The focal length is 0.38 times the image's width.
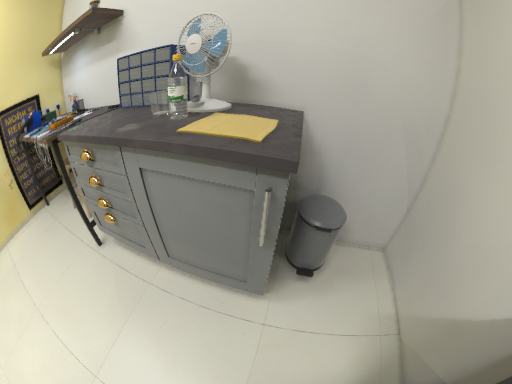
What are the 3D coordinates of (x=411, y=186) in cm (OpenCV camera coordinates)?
(88.8, -3.1, 85.3)

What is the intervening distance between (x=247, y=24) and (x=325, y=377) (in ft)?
5.188

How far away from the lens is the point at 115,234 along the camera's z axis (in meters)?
0.816

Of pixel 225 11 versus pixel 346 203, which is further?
pixel 346 203

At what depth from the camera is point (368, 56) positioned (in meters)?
0.595

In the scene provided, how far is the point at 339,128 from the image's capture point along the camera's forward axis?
0.820 m

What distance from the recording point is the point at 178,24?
0.677 meters

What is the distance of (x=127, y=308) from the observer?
2.238 ft

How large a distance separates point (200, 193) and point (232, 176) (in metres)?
0.121

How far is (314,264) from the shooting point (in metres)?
0.945

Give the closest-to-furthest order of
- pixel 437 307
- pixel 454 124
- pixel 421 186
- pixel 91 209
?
pixel 437 307 → pixel 454 124 → pixel 91 209 → pixel 421 186

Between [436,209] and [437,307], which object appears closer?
[437,307]

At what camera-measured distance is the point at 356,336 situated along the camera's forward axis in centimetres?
65.5

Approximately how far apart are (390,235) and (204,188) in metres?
1.231

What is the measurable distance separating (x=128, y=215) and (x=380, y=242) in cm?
147.7

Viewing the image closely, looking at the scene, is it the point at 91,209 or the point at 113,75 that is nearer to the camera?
the point at 91,209

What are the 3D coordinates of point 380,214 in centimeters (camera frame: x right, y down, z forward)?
(76.0, 13.7, 100.4)

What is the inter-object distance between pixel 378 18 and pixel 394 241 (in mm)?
1270

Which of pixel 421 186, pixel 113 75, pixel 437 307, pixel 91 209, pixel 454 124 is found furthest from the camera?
pixel 113 75

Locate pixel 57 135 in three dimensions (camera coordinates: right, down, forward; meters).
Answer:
(-0.897, -0.255, 0.512)

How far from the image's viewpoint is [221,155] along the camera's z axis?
1.263 feet

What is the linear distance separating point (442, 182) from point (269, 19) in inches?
44.26

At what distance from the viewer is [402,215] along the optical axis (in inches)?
37.92
